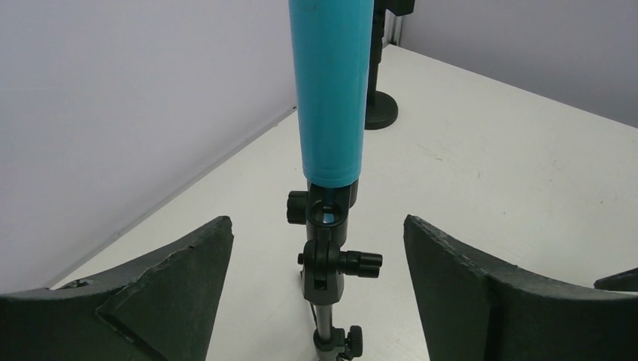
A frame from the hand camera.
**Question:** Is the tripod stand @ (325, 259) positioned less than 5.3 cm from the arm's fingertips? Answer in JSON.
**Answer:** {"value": true}

